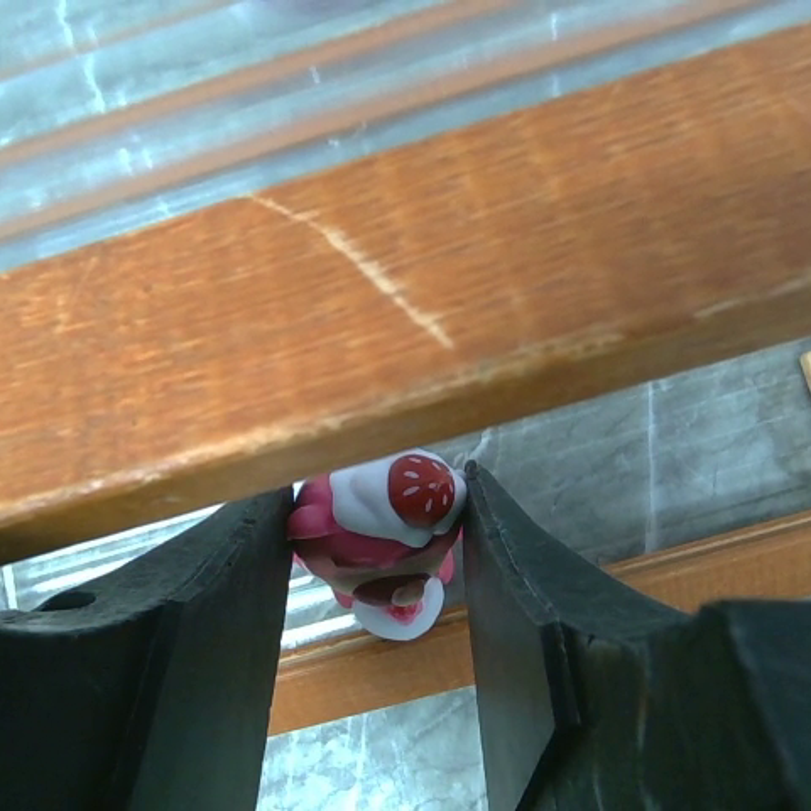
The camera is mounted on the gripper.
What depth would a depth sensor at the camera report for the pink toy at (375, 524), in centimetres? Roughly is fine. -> Around 12 centimeters
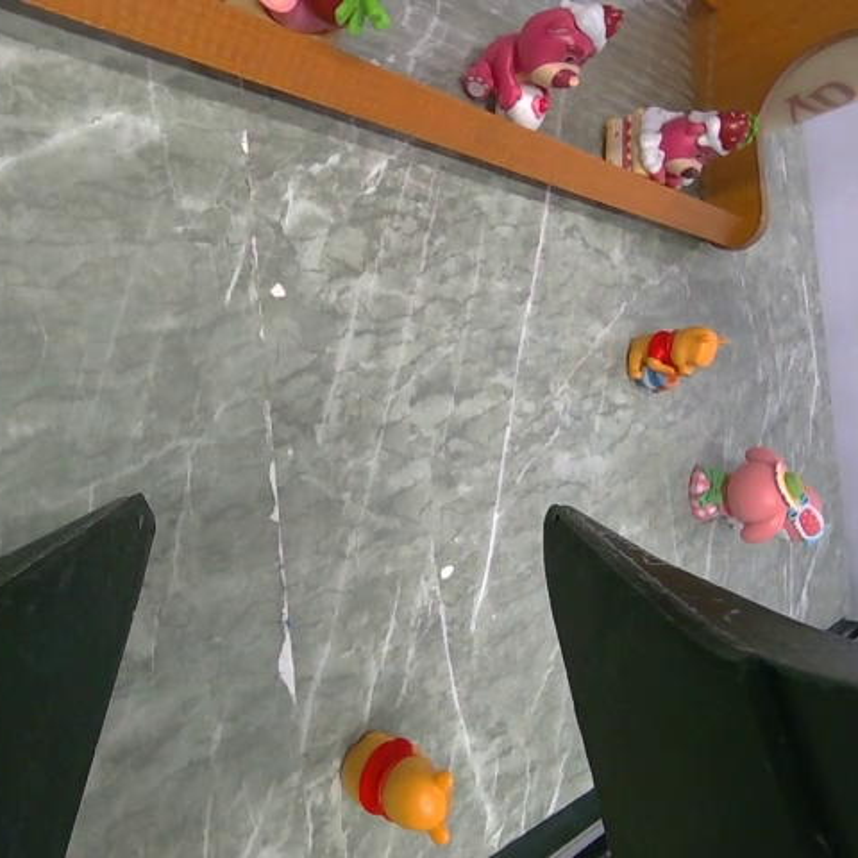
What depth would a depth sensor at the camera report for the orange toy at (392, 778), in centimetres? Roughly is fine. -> Around 25 centimeters
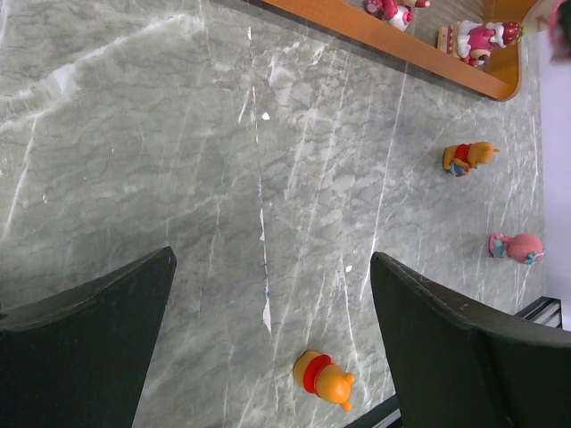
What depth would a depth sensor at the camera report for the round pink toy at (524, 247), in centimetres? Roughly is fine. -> Around 43 centimeters
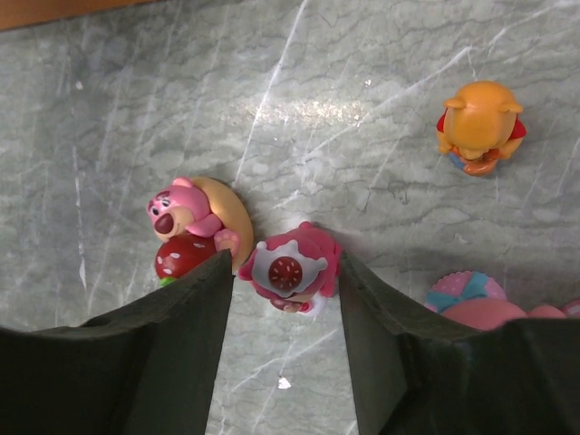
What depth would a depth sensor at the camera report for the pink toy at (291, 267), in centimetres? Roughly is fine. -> Around 14 centimeters
